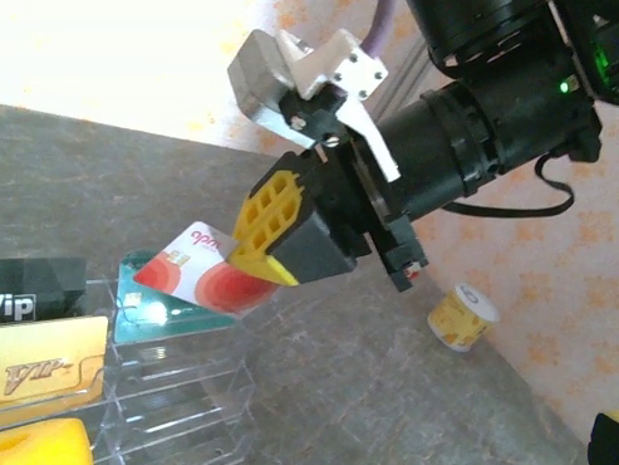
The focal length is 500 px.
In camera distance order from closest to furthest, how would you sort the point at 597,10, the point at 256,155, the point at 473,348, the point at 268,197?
the point at 597,10, the point at 268,197, the point at 473,348, the point at 256,155

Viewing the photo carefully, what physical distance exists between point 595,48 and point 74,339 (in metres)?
0.297

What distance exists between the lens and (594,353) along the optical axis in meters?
0.667

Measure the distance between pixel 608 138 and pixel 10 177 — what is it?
72.8 centimetres

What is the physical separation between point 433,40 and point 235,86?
0.103 meters

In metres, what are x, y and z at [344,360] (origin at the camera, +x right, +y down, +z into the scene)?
(0.038, 0.136, 0.519)

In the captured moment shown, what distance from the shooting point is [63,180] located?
1.713ft

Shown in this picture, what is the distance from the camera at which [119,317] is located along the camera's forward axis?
30.5cm

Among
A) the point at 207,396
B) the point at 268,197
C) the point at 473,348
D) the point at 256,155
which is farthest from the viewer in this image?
the point at 256,155

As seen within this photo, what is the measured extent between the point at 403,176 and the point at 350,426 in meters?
0.292

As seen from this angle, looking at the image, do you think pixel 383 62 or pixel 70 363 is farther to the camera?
pixel 383 62

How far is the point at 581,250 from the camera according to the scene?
0.687 m

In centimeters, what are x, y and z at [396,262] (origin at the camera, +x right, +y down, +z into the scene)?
(4.3, 1.5, 24.5)

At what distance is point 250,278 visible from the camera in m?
0.295

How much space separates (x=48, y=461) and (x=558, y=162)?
770mm

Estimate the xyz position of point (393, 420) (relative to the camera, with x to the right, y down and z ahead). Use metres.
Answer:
(0.084, 0.188, 0.482)

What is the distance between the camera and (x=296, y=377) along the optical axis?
0.462 m

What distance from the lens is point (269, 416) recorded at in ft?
1.345

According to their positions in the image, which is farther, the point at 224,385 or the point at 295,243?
the point at 224,385

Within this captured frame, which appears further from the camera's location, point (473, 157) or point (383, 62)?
point (383, 62)

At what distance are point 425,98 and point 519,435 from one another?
487 millimetres

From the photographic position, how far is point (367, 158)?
0.765ft

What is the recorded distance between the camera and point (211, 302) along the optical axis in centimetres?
30.7
